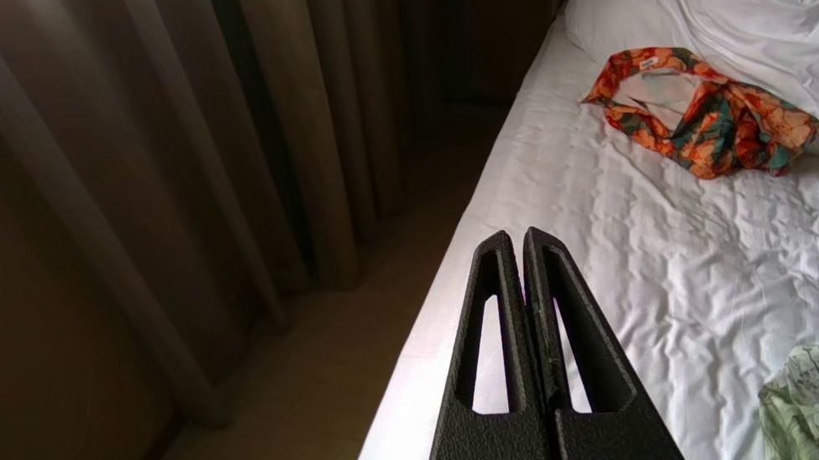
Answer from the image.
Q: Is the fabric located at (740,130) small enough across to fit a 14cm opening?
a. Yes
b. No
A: b
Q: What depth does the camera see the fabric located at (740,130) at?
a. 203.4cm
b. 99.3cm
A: b
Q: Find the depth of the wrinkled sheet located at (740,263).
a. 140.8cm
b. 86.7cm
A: b
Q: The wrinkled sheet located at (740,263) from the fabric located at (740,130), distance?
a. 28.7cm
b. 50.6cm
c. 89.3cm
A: a
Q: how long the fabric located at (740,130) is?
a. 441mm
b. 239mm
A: a
